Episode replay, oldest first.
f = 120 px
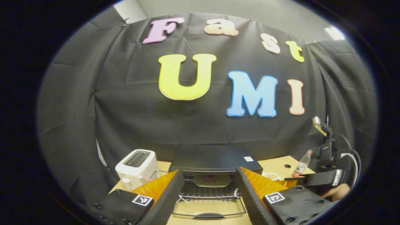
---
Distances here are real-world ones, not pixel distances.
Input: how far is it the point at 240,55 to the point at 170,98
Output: That's roughly 538 mm.
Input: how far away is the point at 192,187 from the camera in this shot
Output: Approximately 406 mm.
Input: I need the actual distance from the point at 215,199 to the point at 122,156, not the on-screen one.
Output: About 737 mm.
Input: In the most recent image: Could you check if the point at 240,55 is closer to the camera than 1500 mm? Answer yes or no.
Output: Yes.
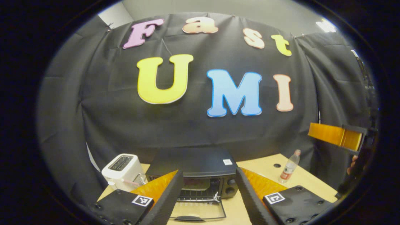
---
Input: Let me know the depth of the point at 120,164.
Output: Its depth is about 390 mm.
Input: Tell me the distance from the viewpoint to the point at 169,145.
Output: The camera is 653 mm from the point at 169,145.
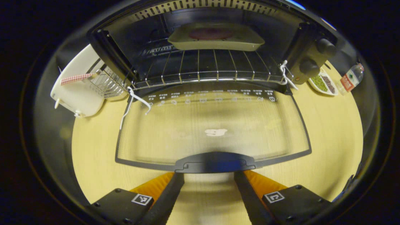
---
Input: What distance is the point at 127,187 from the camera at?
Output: The point at 127,187 sits about 135 mm away.
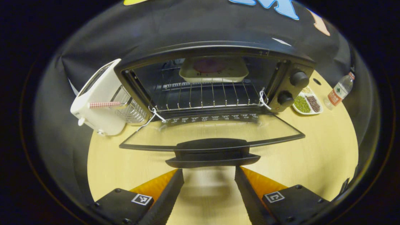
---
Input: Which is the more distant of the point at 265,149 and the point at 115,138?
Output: The point at 115,138 is further away.
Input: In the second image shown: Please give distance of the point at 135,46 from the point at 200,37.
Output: About 441 mm.
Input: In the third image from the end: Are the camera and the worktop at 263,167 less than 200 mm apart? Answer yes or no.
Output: No.
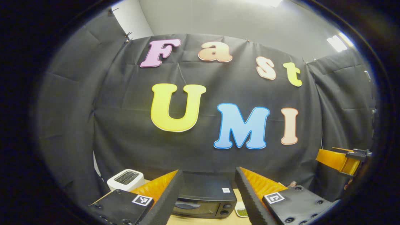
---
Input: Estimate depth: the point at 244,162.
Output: About 685 mm.
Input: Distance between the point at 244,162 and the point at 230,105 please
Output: It's about 456 mm.
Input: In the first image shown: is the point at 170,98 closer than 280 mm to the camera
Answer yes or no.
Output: No.
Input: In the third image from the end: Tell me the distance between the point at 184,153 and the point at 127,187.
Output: Roughly 142 mm.
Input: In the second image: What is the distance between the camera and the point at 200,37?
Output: Roughly 597 mm from the viewpoint.
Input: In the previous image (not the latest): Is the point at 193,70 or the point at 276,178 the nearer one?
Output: The point at 276,178, by the look of it.
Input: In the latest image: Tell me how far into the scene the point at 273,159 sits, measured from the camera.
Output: I'd say 680 mm.
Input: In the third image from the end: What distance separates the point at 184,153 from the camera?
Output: Close to 158 mm.
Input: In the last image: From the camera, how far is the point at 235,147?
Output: The point at 235,147 sits about 697 mm away.
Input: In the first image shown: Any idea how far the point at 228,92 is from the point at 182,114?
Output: That's roughly 296 mm.
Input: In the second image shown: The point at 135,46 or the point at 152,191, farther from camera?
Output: Farther: the point at 135,46
